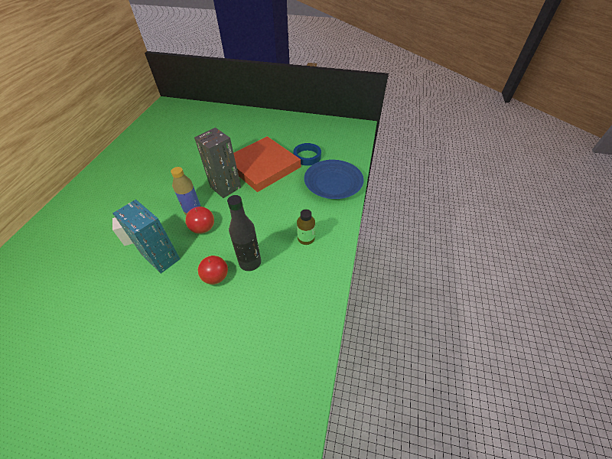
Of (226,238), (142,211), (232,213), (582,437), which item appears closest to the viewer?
(232,213)

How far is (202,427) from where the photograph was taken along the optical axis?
60.5cm

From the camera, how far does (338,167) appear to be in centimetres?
107.9

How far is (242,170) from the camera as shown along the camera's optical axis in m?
1.039

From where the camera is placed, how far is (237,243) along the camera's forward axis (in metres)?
0.741

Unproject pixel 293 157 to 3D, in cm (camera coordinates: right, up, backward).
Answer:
(-4.3, 24.6, -108.0)

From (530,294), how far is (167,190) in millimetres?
1825

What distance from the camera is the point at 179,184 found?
865 millimetres

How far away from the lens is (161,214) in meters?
0.962

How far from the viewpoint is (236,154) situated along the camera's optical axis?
3.581ft

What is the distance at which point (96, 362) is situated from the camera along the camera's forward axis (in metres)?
0.684

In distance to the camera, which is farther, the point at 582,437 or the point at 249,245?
the point at 582,437

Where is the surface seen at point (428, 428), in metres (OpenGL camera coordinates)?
(0.499, -0.812, -1.299)

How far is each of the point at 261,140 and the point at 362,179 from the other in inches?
15.76

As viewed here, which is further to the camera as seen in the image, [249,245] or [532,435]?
[532,435]

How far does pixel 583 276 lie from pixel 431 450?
1.303 metres

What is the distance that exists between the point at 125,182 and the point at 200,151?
334mm
